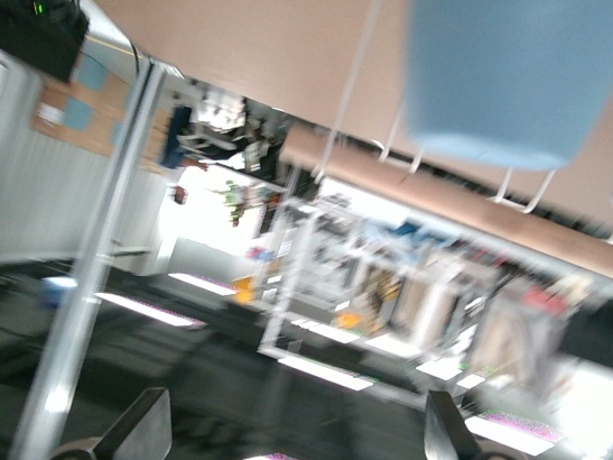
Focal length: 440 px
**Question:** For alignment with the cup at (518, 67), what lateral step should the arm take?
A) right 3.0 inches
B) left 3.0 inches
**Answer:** A) right 3.0 inches

